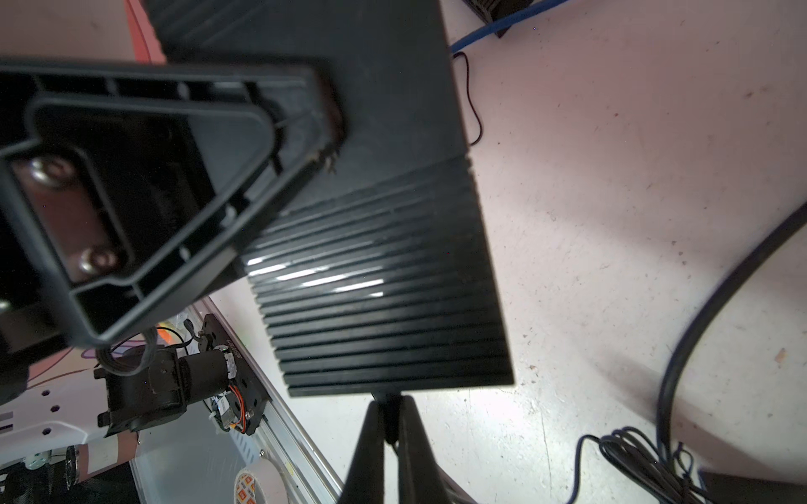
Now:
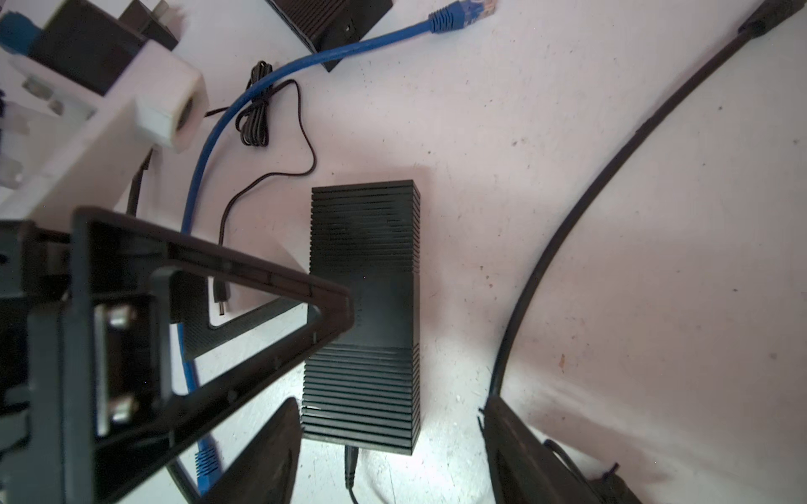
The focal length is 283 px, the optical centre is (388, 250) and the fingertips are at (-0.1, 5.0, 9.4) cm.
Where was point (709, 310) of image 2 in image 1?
out of view
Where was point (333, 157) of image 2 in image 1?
[501, 126]
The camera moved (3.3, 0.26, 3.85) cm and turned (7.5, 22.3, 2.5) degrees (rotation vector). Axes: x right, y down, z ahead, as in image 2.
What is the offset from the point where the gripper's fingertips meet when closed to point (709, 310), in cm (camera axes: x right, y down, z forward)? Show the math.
In image 1: out of view, so can't triangulate
Depth by eye ≈ 14.4 cm
Right of the camera ≈ 16.4 cm
Down from the camera ≈ 2.8 cm
From the fingertips = (right, down, depth) - fingertips = (16.4, 2.8, 14.4) - (-0.1, 5.0, 9.4) = (16.5, -2.2, 5.0) cm
Between the fingers? no
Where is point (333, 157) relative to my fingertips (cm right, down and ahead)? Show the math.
In image 1: (501, 126)
Lens distortion: small
Without the rotation = (501, 126) rotated by (-7.5, -22.3, -2.5) degrees = (379, 173)
Disparity in x = 379 - 333 = 46 px
Pixels from centre = 379 - 388 = -9 px
Depth = (focal length · move right - pixels from centre · move ahead) / disparity = (283 · 3.3 - (-9) · 3.85) / 46 = (933.9 - (-34.65)) / 46 = 968.55 / 46 = 21.1 cm
Right of the camera ≈ -4.1 cm
Down from the camera ≈ -6.5 cm
From the fingertips = (right, down, depth) - fingertips = (-4.1, -6.5, 21.1) - (-0.1, 5.0, 9.4) = (-4.0, -11.5, 11.7) cm
Between the fingers? no
